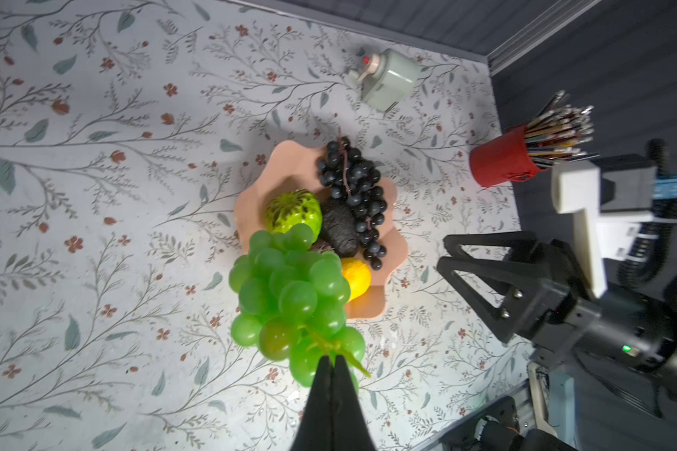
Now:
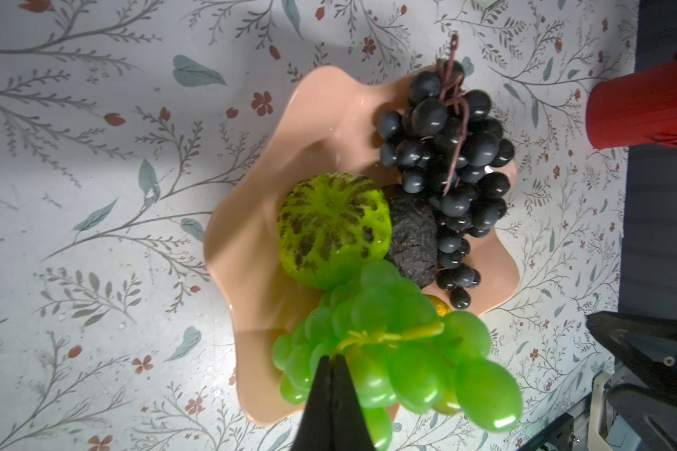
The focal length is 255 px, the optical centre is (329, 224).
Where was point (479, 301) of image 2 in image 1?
[387, 265]
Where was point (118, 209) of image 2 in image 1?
[189, 206]
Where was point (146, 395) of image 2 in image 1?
[190, 309]
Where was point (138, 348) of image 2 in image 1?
[189, 280]
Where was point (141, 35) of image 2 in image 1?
[207, 131]
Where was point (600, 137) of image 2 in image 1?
[480, 178]
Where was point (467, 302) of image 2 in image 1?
[379, 265]
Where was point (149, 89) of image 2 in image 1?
[208, 153]
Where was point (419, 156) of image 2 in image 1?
[334, 178]
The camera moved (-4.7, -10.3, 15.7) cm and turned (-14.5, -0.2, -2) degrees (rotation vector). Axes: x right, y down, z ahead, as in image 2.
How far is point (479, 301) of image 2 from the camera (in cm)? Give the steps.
In image 1: (387, 265)
Lens distortion: small
With the camera's turn undone = (387, 265) rotated by (14.5, 0.2, 2) degrees = (387, 202)
Parallax in y = 202 - 301 = -99 px
Pixels from centre = 202 - 224 = -22 px
Depth = (focal length · move down - pixels from centre · move ahead) / parallax = (255 · (-10.3) - (-22) · 15.7) / (-99) = (-2626.5 - (-345.4)) / (-99) = -2281.1 / (-99) = 23.0 cm
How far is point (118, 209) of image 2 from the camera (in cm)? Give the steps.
In image 1: (189, 206)
Lens distortion: small
With the camera's turn undone = (189, 206) rotated by (14.5, 0.2, 2) degrees = (184, 133)
Parallax in y = 133 - 209 = -76 px
Pixels from centre = 133 - 224 = -91 px
Depth = (focal length · move down - pixels from centre · move ahead) / parallax = (255 · (-10.3) - (-91) · 15.7) / (-76) = (-2626.5 - (-1428.7)) / (-76) = -1197.8 / (-76) = 15.8 cm
